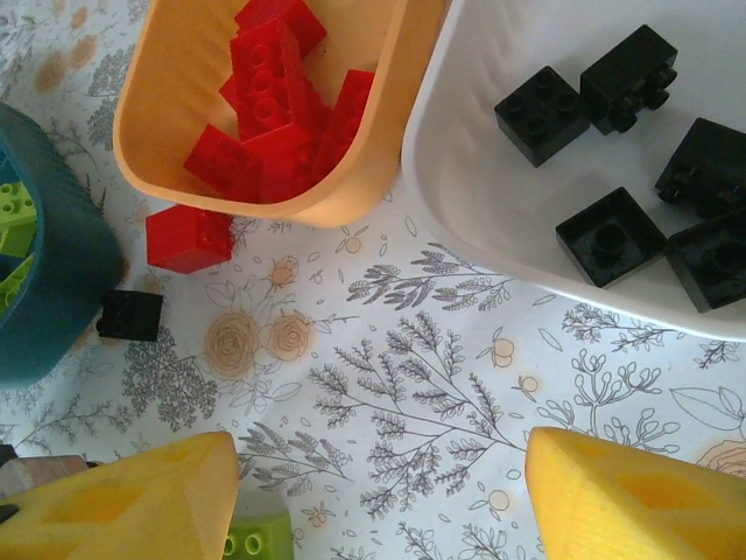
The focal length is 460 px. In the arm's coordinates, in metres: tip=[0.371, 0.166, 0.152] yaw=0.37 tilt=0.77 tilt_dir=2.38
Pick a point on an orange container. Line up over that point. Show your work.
Orange container: pixel (180, 69)
Spot straight below the gripper: (490, 416)
Gap right in the picture ≈ -0.164 m
Gap up in the picture ≈ 0.206 m
Picture right, in the arm's axes = (cos(yaw), sin(yaw)) = (cos(0.37), sin(0.37)) = (0.932, 0.362)
Picture up, in the arm's axes = (-sin(yaw), cos(yaw)) = (-0.362, 0.932)
Move = gap right × picture right + gap up × picture up = -0.164 × (0.932, 0.362) + 0.206 × (-0.362, 0.932) = (-0.227, 0.133) m
Goal = tip + move = (0.371, 0.166) + (-0.227, 0.133) = (0.144, 0.299) m
Length of the move = √((-0.227)² + 0.133²) = 0.263 m
Lined up to begin with (within 0.02 m)? 0.263 ≥ 0.02, so no
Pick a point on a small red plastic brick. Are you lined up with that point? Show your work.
Small red plastic brick: pixel (190, 239)
Spot straight below the gripper: (490, 416)
Gap right in the picture ≈ -0.158 m
Gap up in the picture ≈ 0.100 m
Picture right, in the arm's axes = (cos(yaw), sin(yaw)) = (cos(0.37), sin(0.37)) = (0.932, 0.362)
Picture up, in the arm's axes = (-sin(yaw), cos(yaw)) = (-0.362, 0.932)
Move = gap right × picture right + gap up × picture up = -0.158 × (0.932, 0.362) + 0.100 × (-0.362, 0.932) = (-0.183, 0.036) m
Goal = tip + move = (0.371, 0.166) + (-0.183, 0.036) = (0.188, 0.202) m
Length of the move = √((-0.183)² + 0.036²) = 0.187 m
Lined up (within 0.02 m)? 0.187 ≥ 0.02, so no
